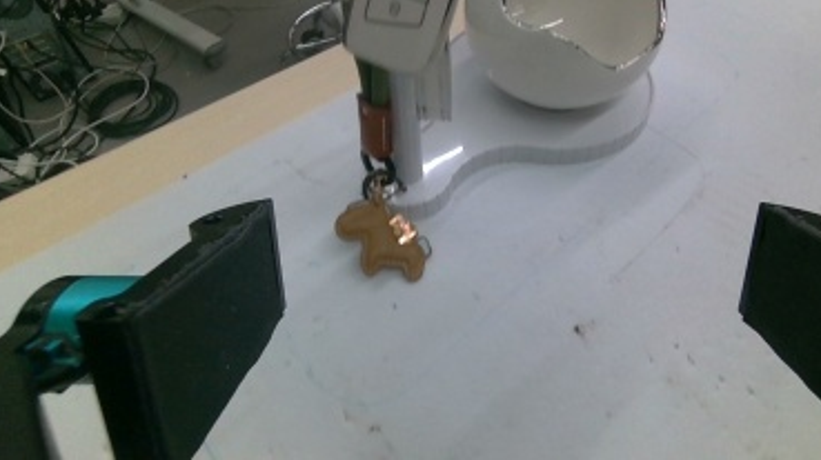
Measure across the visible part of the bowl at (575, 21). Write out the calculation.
Actual size ~ 13.4 cm
Edge pixels: (466, 17), (664, 17)
Apparent size = 664 - 466 = 198 px
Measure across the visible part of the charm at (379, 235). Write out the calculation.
Actual size ~ 5.5 cm
Edge pixels: (356, 203), (412, 281)
Apparent size = sqrt((412 - 356)**2 + (281 - 203)**2) = 96 px
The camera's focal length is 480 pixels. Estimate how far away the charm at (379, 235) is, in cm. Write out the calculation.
Depth = focal length * actual size / apparent size = 480 * 5.5 / 96 = 27.5 cm
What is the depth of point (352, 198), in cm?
31.0
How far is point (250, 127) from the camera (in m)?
0.376
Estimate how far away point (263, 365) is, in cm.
24.1
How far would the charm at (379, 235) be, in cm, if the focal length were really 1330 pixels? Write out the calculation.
Depth = focal length * actual size / apparent size = 1330 * 5.5 / 96 = 76.2 cm
